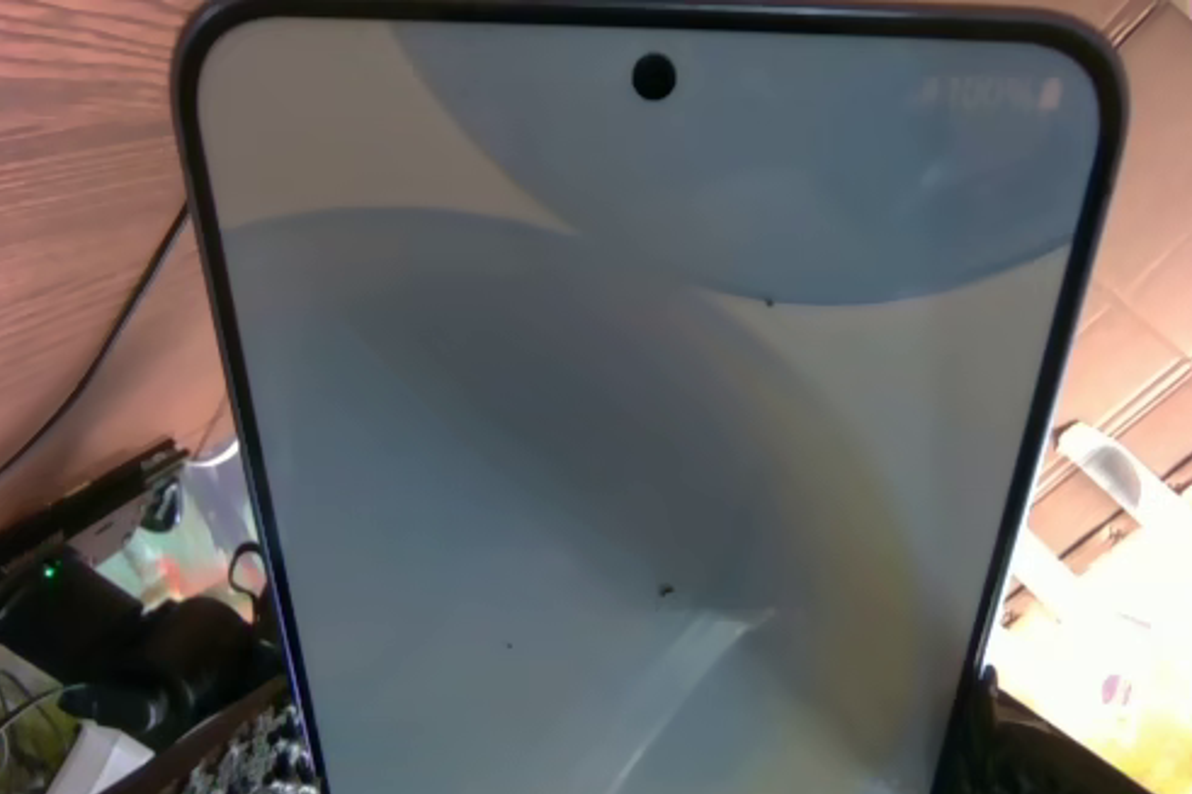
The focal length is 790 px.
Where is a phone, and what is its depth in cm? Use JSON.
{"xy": [649, 256], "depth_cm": 6.5}
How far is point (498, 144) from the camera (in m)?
0.061
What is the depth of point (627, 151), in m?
0.061
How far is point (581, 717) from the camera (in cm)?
8.5
